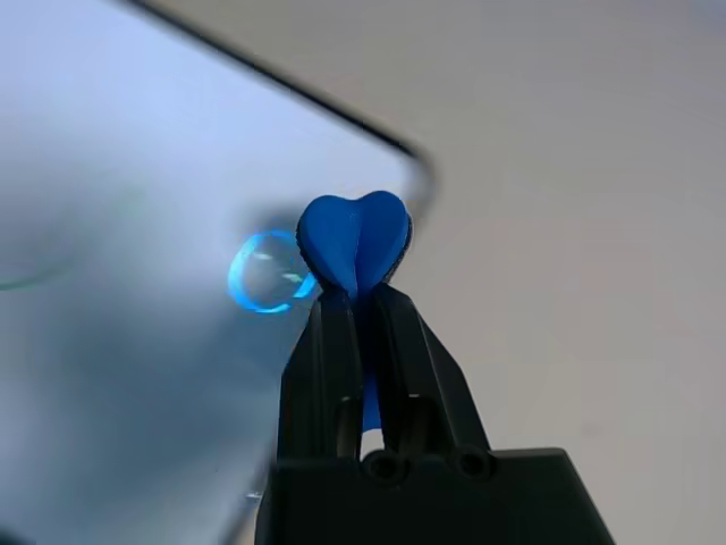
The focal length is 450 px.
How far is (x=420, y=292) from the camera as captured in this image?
22.7cm

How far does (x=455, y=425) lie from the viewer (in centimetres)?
8.0

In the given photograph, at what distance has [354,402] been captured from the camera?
0.279 ft

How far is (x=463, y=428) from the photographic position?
0.08 m

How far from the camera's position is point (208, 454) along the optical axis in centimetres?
20.4

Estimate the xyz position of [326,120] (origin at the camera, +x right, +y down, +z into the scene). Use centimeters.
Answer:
(-1.6, -7.7, 22.6)

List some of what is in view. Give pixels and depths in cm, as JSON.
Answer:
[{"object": "blue eraser", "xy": [353, 237], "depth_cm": 13.8}]

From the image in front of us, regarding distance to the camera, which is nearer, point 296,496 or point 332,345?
point 296,496

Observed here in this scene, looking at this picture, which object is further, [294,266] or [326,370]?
[294,266]

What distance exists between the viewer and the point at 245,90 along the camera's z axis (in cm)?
22.2

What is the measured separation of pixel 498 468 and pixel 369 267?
7.5cm

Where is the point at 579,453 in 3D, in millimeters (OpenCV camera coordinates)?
(119, 97, 237)

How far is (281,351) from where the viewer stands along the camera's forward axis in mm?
212

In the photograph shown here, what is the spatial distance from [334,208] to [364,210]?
0.42 inches

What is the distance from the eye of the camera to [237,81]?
222 millimetres

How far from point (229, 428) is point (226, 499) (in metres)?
0.03

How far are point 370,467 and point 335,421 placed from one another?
15 millimetres

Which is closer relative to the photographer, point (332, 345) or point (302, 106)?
point (332, 345)
